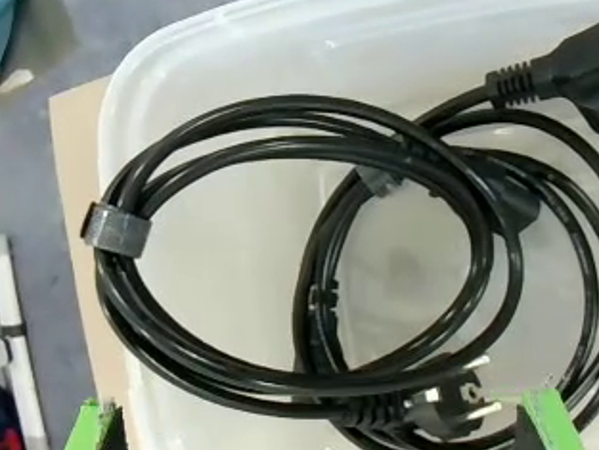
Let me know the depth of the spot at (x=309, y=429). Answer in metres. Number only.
0.32

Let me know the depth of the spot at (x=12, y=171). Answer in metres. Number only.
1.48

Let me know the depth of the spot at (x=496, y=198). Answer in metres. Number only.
0.26

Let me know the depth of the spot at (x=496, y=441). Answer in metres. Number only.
0.27

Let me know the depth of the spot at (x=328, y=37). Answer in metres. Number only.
0.23

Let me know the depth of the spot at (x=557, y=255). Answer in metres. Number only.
0.28

